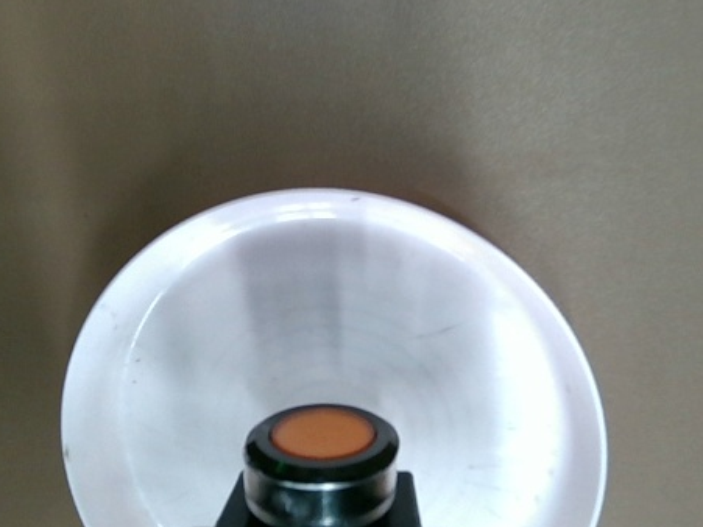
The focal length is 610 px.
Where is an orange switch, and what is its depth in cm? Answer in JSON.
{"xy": [323, 451], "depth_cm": 13.2}
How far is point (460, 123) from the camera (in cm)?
19.4
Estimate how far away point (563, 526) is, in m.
0.212
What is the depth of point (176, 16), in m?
0.193
